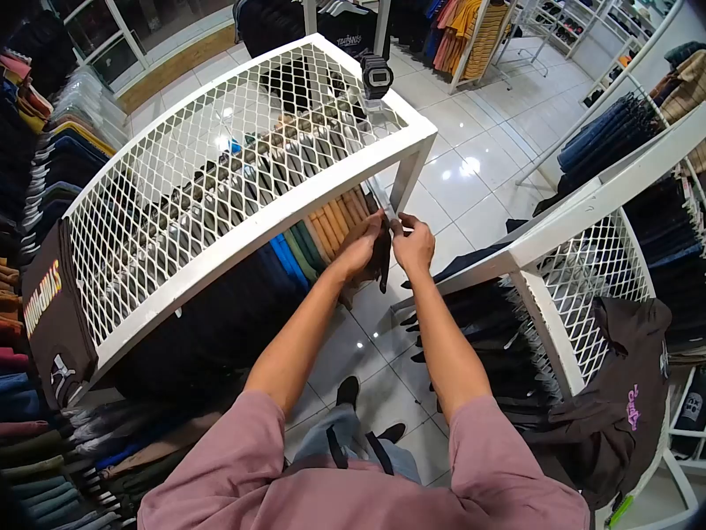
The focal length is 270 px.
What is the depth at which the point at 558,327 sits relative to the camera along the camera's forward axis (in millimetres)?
313

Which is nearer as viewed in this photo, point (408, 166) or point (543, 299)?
point (543, 299)

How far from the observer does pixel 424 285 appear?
44.0 cm

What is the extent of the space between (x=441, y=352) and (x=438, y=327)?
0.039 m

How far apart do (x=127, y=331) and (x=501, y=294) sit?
2.201 ft

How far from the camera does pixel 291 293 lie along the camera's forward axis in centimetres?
59.0

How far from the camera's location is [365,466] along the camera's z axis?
487 mm

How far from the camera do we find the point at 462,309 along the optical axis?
599mm

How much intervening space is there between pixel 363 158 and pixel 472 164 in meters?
5.169

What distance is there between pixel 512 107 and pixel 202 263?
252.1 cm

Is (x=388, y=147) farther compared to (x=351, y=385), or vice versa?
(x=351, y=385)

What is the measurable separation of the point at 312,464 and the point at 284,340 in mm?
350

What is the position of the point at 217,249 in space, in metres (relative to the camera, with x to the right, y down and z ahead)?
(-0.185, -0.020, 0.339)

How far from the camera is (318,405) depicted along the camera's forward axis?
1.258 m

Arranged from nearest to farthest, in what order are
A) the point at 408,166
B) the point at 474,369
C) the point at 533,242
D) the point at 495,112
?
the point at 533,242
the point at 474,369
the point at 408,166
the point at 495,112

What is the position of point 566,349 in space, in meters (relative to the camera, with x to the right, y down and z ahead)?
(0.324, 0.130, 0.304)

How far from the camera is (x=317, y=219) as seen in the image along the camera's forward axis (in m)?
0.581

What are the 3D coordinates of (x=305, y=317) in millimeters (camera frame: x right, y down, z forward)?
(-71, 79, 397)

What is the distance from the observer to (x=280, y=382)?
0.350 metres

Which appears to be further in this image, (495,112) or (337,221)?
(495,112)

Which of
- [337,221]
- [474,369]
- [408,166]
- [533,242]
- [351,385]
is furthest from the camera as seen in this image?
[351,385]

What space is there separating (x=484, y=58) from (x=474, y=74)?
0.554 ft

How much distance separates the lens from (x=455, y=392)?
33.9 cm
